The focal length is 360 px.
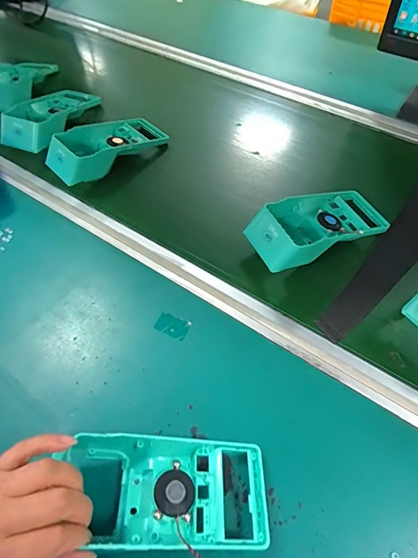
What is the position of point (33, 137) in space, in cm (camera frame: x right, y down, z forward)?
(-28.4, -22.9, 58.8)

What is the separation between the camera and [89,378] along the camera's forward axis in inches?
15.42

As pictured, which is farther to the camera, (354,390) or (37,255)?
(37,255)

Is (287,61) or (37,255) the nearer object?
(37,255)

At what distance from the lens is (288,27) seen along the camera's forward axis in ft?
5.839

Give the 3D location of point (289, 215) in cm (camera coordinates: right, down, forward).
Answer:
(11.0, -8.6, 49.1)

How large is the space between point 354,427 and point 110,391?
9.98 inches

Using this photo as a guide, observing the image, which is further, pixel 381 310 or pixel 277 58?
pixel 277 58

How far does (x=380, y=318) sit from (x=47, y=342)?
38.7cm

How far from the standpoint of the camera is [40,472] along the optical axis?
257 millimetres

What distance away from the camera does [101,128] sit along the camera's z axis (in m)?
0.605

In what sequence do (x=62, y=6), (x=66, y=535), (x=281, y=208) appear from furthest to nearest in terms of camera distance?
(x=62, y=6) → (x=281, y=208) → (x=66, y=535)

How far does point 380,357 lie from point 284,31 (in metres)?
1.925

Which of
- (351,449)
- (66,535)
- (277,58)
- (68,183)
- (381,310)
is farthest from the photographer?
(277,58)

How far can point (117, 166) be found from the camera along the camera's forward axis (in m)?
0.577

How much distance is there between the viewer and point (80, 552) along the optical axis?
0.843 ft

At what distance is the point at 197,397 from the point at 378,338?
21.4cm

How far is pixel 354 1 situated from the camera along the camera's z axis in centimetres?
81.4

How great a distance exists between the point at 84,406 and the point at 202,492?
0.487 ft

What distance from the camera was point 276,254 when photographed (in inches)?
17.21

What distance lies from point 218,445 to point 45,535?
0.494 ft

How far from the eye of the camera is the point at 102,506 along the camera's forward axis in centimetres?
32.9

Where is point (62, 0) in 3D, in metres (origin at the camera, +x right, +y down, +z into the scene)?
(-0.421, -0.796, 1.039)
